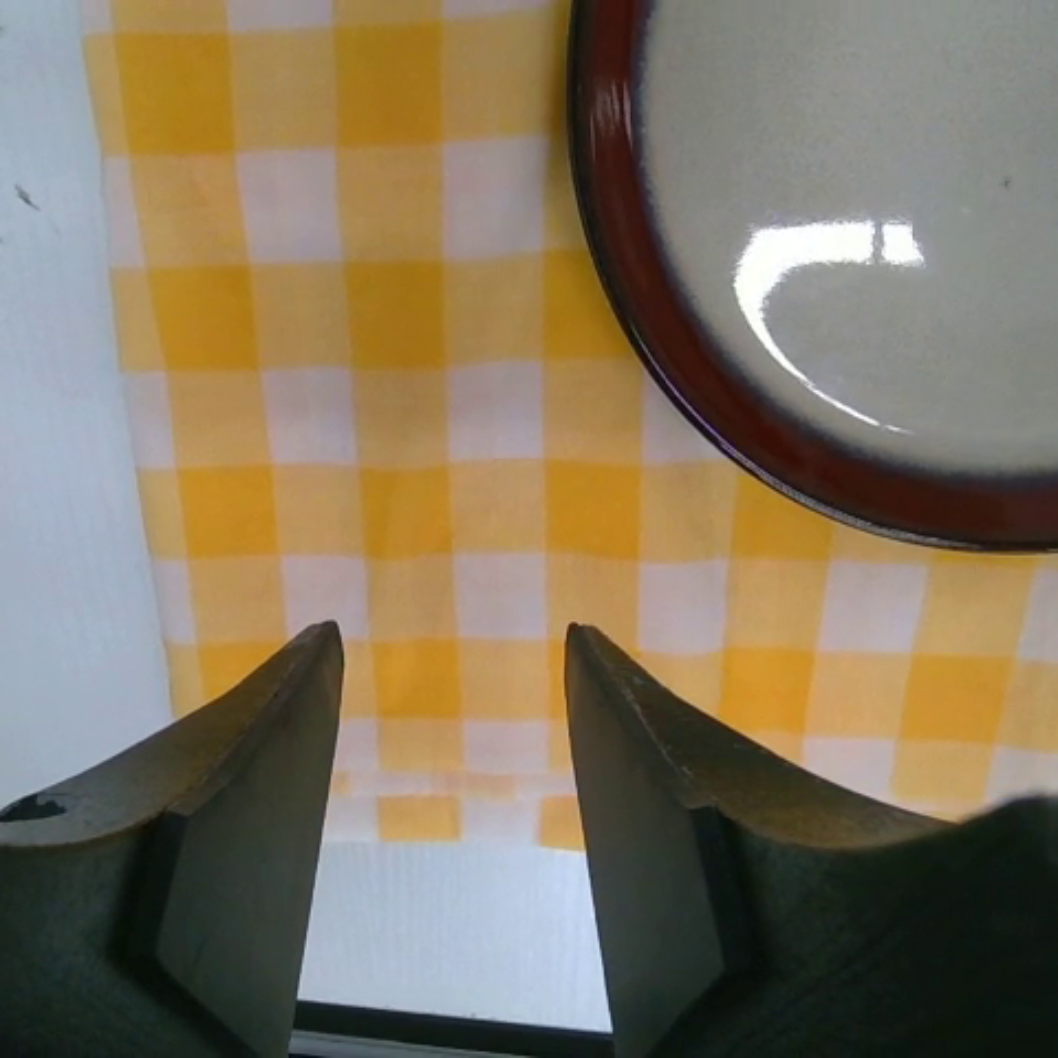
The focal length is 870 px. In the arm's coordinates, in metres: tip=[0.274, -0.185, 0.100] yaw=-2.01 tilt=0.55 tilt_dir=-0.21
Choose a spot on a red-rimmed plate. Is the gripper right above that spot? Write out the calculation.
Red-rimmed plate: at (873, 230)
Spot straight below the gripper: (498, 498)
Gap right in the picture ~ 0.084 m
Gap up in the picture ~ 0.068 m
Picture right, in the arm's axes = (cos(yaw), sin(yaw)) = (cos(-2.01), sin(-2.01)) = (-0.425, -0.905)
Picture up, in the arm's axes = (-sin(yaw), cos(yaw)) = (0.905, -0.425)
Move = gap right * picture right + gap up * picture up = 0.084 * (-0.425, -0.905) + 0.068 * (0.905, -0.425) = (0.026, -0.105) m
Goal = tip + move = (0.274, -0.185) + (0.026, -0.105) = (0.300, -0.290) m
Length of the move = sqrt(0.026**2 + (-0.105)**2) = 0.108 m
Lined up (within 0.02 m)? 0.108 >= 0.02, so no
